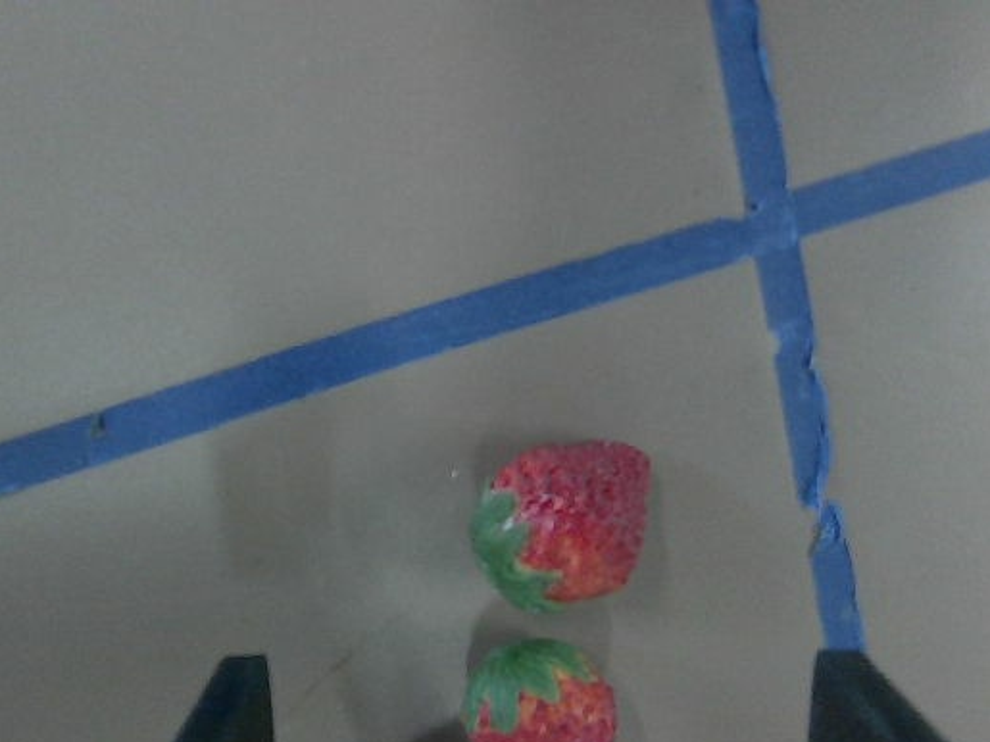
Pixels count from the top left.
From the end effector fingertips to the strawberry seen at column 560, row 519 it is 3 cm.
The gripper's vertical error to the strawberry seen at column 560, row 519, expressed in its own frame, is 3 cm up.
